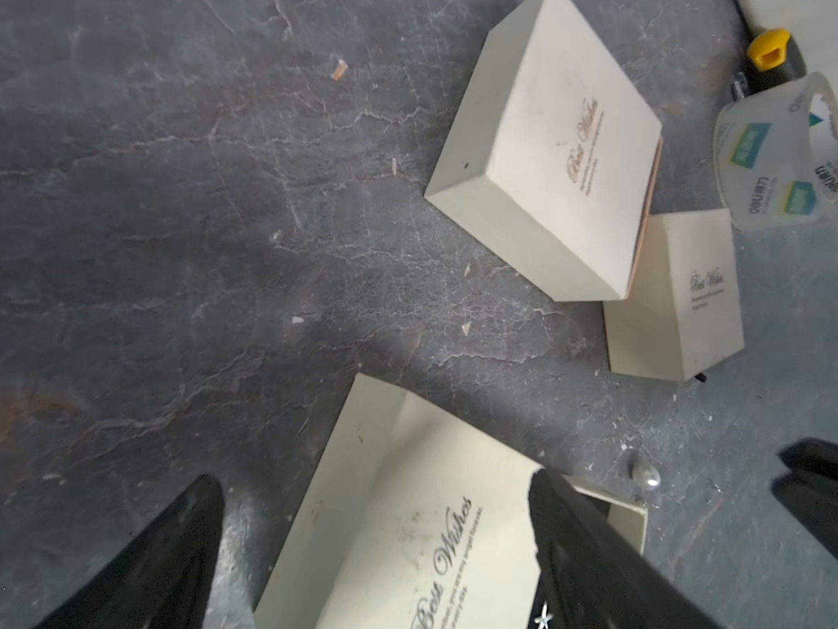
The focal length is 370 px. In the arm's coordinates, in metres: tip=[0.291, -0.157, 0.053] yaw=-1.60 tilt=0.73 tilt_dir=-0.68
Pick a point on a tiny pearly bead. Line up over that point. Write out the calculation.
Tiny pearly bead: at (647, 477)
Going straight down, the gripper lands at: (328, 457)
Offset right in the image ≈ 0.195 m
Offset up in the image ≈ -0.041 m
Image right, in the arm's axes = (cos(yaw), sin(yaw)) = (cos(-1.60), sin(-1.60)) = (-0.029, -1.000)
Image up, in the arm's axes = (-sin(yaw), cos(yaw)) = (1.000, -0.029)
Move = offset right * image right + offset up * image up = 0.195 * (-0.029, -1.000) + (-0.041) * (1.000, -0.029) = (-0.047, -0.194) m
Goal = tip + move = (0.291, -0.157) + (-0.047, -0.194) = (0.244, -0.351) m
Distance to move = sqrt((-0.047)^2 + (-0.194)^2) = 0.200 m
Lined up before the move (within 0.02 m)? 0.200 >= 0.02, so no
